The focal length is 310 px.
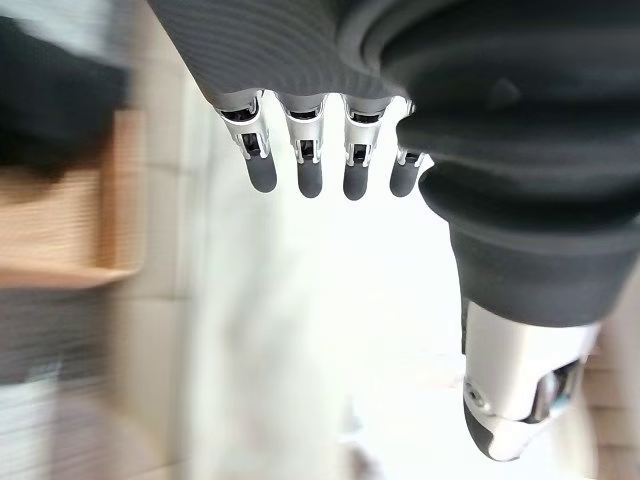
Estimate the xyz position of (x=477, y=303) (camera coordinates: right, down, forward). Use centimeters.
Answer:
(3.2, 0.9, 6.6)

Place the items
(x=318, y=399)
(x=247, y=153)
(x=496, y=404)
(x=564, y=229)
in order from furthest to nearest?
1. (x=318, y=399)
2. (x=247, y=153)
3. (x=496, y=404)
4. (x=564, y=229)

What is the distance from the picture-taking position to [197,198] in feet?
1.609

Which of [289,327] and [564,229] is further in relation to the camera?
[289,327]

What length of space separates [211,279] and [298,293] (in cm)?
13.0

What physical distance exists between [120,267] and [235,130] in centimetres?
38.1

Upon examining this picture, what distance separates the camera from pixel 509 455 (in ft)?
0.270

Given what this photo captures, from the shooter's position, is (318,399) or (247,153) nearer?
(247,153)

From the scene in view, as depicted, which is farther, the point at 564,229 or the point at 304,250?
the point at 304,250

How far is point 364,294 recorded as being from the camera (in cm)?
43.8

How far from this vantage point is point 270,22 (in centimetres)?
6.3

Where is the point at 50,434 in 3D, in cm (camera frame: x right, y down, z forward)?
(-42.9, 27.1, 48.0)

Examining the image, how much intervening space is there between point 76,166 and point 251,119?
19.29 inches

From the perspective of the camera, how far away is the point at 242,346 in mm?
406

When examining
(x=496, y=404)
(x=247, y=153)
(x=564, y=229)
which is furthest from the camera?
(x=247, y=153)

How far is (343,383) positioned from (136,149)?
0.438 m

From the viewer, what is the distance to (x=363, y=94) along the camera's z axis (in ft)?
0.278

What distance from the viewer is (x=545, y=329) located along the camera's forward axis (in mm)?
59

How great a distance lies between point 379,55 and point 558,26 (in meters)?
0.031

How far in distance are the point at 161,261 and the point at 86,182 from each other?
0.184 meters

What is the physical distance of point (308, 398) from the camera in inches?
14.86

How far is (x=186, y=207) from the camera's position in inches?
18.92

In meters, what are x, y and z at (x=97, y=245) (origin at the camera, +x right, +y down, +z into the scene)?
(-0.335, -0.020, 0.456)
